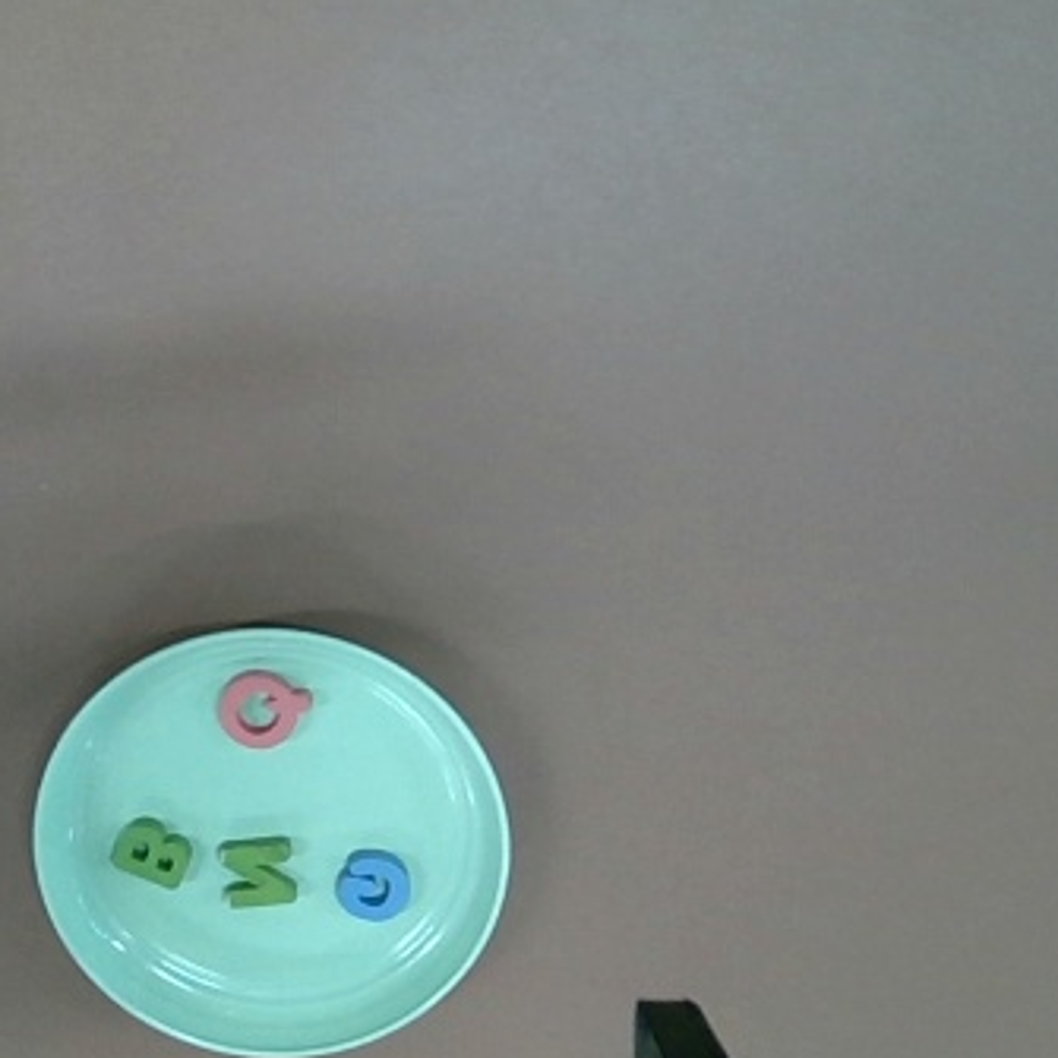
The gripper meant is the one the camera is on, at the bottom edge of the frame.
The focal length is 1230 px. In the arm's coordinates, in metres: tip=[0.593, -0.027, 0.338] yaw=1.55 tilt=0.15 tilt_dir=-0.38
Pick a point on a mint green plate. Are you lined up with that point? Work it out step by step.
Mint green plate: at (380, 772)
Where the gripper would land: (363, 510)
Gap right in the image ≈ 0.006 m
Gap up in the image ≈ -0.113 m
Image right, in the arm's axes = (cos(yaw), sin(yaw)) = (cos(1.55), sin(1.55)) = (0.021, 1.000)
Image up, in the arm's axes = (-sin(yaw), cos(yaw)) = (-1.000, 0.021)
Move = gap right × image right + gap up × image up = 0.006 × (0.021, 1.000) + (-0.113) × (-1.000, 0.021) = (0.113, 0.004) m
New position = tip + move = (0.593, -0.027) + (0.113, 0.004) = (0.706, -0.023) m
Length of the move = √(0.113² + 0.004²) = 0.113 m
Lined up (within 0.02 m)? 0.113 ≥ 0.02, so no
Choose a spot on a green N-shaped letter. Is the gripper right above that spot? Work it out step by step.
Green N-shaped letter: at (254, 857)
Where the gripper would land: (363, 510)
Gap right in the image ≈ -0.048 m
Gap up in the image ≈ -0.150 m
Image right, in the arm's axes = (cos(yaw), sin(yaw)) = (cos(1.55), sin(1.55)) = (0.021, 1.000)
Image up, in the arm's axes = (-sin(yaw), cos(yaw)) = (-1.000, 0.021)
Move = gap right × image right + gap up × image up = -0.048 × (0.021, 1.000) + (-0.150) × (-1.000, 0.021) = (0.149, -0.051) m
New position = tip + move = (0.593, -0.027) + (0.149, -0.051) = (0.742, -0.078) m
Length of the move = √(0.149² + (-0.051)²) = 0.157 m
Lined up (within 0.02 m)? 0.157 ≥ 0.02, so no
